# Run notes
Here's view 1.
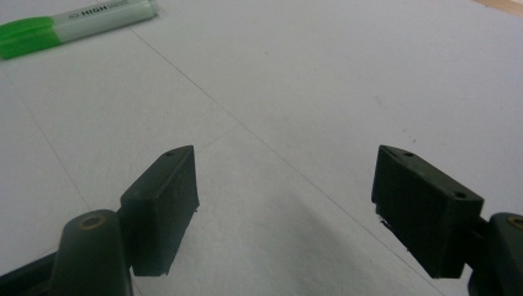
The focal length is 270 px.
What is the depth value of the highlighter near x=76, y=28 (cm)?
About 20.4 centimetres
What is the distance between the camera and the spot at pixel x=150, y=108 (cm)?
About 17.0 centimetres
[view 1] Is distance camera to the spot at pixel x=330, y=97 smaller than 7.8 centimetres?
No
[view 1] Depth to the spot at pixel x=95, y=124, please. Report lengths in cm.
About 16.1 centimetres
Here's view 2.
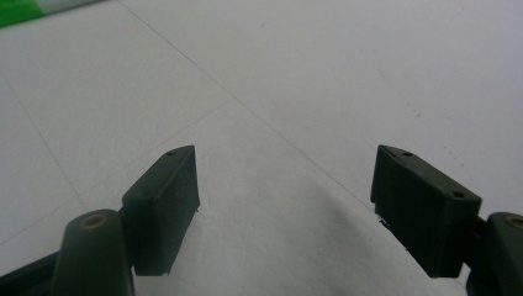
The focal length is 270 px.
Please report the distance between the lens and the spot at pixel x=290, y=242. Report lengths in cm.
About 11.4 centimetres
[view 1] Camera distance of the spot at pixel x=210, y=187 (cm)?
About 14.1 centimetres
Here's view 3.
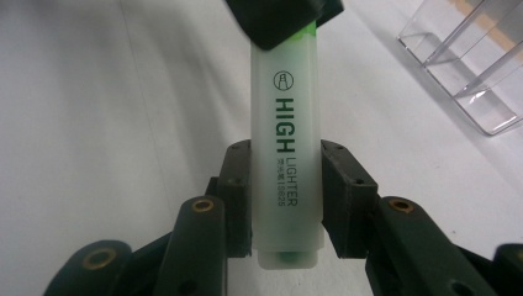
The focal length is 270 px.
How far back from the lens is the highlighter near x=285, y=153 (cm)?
About 9.1 centimetres
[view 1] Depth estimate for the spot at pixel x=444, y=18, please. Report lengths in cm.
About 26.0 centimetres
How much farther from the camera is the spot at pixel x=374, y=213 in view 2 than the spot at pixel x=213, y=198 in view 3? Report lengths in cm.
4.9 centimetres
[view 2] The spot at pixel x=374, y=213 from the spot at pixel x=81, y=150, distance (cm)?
About 14.5 centimetres
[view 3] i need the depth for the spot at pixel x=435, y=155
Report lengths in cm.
About 19.4 centimetres
